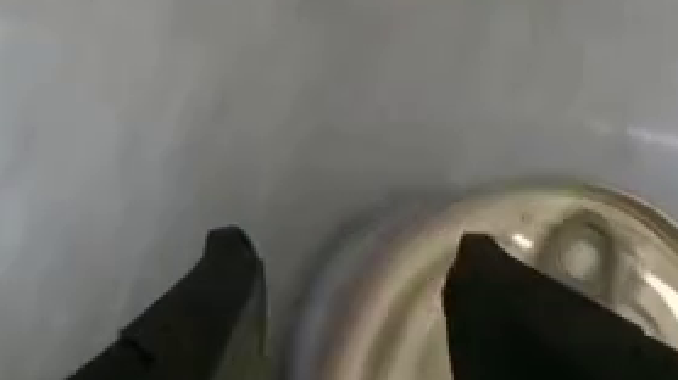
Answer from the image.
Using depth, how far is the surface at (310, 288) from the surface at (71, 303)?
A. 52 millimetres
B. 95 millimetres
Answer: A
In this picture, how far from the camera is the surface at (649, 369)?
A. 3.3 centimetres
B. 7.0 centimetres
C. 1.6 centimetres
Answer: B
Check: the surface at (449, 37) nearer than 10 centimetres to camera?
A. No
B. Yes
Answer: A
